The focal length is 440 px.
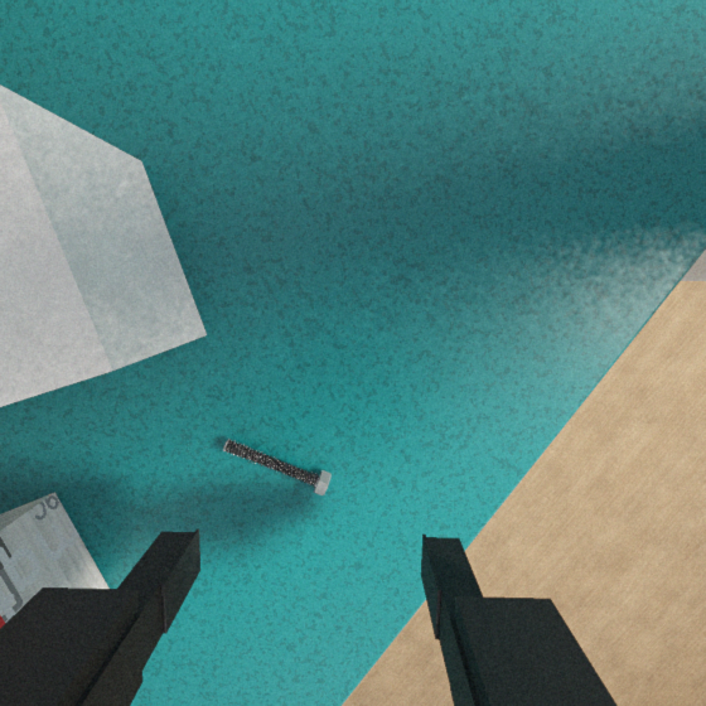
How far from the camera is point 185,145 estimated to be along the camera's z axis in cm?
13.9

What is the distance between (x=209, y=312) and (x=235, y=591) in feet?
0.345

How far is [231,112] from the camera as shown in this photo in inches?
5.42

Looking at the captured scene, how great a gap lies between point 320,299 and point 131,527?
109mm

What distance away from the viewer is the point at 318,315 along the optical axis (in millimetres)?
148

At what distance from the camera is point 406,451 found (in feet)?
0.511

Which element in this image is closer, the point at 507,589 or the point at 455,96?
the point at 455,96

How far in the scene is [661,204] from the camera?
0.463 ft

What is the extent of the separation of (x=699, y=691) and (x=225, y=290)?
1.429 meters

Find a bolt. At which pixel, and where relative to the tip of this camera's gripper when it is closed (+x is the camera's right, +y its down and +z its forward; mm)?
[280,467], offset (-14, -13, 37)

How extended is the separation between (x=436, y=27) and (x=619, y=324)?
0.363 ft

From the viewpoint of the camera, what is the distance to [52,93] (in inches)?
5.41

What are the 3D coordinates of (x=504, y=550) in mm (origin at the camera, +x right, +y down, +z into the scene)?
(327, 424, 948)

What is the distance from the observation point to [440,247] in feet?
0.472

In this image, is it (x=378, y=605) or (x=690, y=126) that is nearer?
(x=690, y=126)

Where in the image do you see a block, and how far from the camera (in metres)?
(80, 257), 0.093 metres

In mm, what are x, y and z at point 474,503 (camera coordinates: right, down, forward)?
(44, 54, 159)

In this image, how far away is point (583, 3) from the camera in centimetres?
13.2

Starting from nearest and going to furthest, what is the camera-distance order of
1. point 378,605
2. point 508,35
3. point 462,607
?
point 462,607 → point 508,35 → point 378,605
